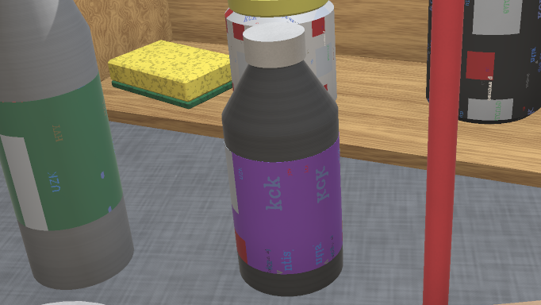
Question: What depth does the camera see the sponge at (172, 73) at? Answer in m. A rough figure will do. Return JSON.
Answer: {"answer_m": 0.58}

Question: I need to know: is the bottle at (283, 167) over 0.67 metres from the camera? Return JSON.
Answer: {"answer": false}

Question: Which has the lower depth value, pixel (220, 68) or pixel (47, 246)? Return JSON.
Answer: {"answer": "pixel (47, 246)"}

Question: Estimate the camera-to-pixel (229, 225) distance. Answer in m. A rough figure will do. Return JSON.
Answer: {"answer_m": 0.44}

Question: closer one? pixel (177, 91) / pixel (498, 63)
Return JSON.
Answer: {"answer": "pixel (498, 63)"}

